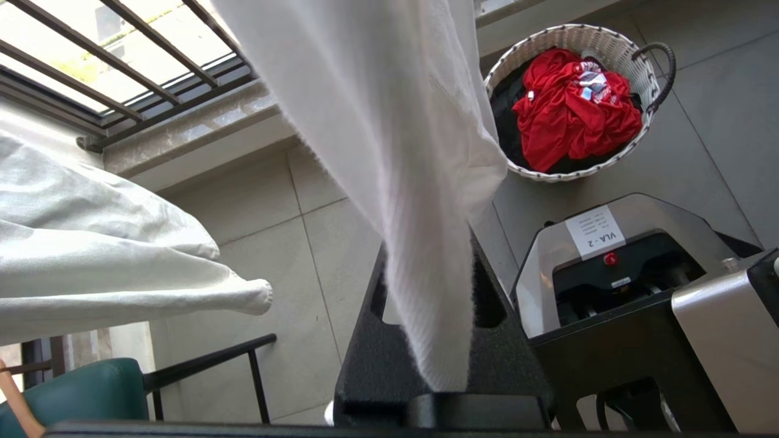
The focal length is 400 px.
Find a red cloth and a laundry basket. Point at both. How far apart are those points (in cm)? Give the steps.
Red cloth: pixel (577, 126), depth ≈ 86.6 cm
Laundry basket: pixel (591, 40), depth ≈ 93.6 cm
Offset across the image ≈ 23.5 cm
Depth offset = 93.6 - 86.6 = 7.0 cm
Distance = √(offset across the image² + depth offset²) = √(23.5² + 7.0²) = 24.5 cm
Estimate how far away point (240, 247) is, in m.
1.43
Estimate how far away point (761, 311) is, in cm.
25.1
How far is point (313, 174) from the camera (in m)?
1.40
